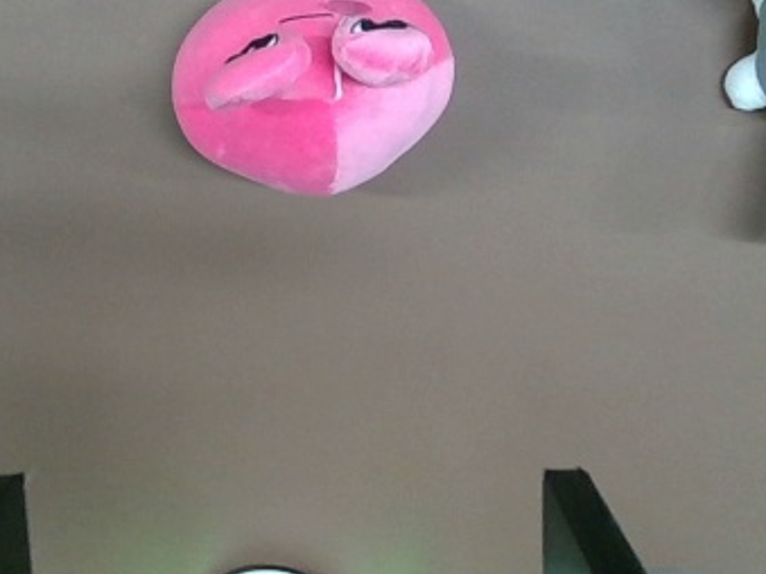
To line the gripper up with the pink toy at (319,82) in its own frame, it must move 2.7 inches up.
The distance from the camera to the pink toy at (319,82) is 20.5 inches.
